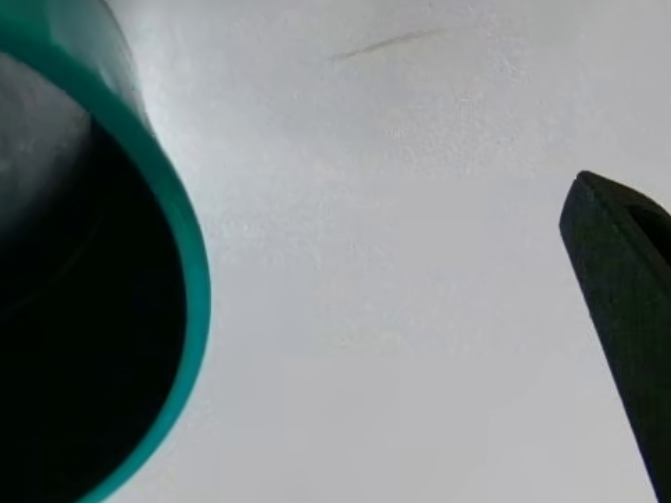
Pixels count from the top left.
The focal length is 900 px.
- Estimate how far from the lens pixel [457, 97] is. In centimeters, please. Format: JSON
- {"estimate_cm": 20.4}
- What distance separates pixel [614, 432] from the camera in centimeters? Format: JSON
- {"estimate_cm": 29.8}
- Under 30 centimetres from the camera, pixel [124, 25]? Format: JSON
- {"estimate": true}
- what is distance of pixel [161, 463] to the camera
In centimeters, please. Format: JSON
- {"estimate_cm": 25.0}
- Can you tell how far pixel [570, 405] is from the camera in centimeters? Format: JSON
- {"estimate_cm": 28.5}
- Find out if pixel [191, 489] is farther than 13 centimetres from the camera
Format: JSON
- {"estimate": true}
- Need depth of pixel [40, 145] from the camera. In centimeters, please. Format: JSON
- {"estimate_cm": 17.7}
